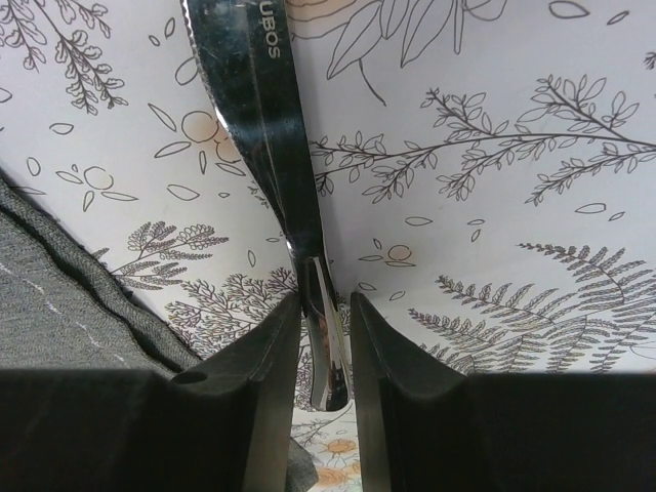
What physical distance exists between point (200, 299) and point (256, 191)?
0.056 m

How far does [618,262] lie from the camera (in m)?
0.136

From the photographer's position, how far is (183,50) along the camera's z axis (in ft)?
0.302

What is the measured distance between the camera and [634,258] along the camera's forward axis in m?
0.135

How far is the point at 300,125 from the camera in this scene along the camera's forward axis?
0.331 ft

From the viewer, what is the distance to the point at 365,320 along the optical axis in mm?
112

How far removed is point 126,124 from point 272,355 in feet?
0.233

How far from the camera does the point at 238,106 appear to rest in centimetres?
9.7

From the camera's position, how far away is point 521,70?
94mm

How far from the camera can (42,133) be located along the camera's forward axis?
0.107 metres

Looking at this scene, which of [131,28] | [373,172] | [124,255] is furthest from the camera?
[124,255]

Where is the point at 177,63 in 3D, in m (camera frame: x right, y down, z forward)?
(-0.035, -0.044, 0.094)

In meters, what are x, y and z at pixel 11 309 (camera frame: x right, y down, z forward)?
(-0.123, 0.023, 0.154)

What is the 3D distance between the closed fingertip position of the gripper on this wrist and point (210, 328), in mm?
51

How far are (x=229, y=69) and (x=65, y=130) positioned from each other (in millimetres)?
51

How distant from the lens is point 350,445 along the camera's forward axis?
243 mm

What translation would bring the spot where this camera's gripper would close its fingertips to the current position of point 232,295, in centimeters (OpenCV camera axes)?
(-3.5, -0.2, 0.1)

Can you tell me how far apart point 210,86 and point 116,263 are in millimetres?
78

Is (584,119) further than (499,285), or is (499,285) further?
(499,285)

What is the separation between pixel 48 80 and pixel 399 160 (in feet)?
0.296

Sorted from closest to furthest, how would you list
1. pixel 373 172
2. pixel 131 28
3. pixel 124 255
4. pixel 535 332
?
pixel 131 28
pixel 373 172
pixel 124 255
pixel 535 332

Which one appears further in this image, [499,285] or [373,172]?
[499,285]

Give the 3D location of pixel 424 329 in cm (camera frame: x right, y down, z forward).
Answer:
(3.9, 3.2, 16.2)

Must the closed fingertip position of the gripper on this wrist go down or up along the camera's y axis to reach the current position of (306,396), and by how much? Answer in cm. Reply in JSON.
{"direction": "down", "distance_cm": 5.4}

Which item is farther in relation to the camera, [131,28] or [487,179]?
[487,179]

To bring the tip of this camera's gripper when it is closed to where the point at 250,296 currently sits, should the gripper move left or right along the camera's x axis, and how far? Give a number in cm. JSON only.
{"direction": "left", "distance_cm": 2.8}
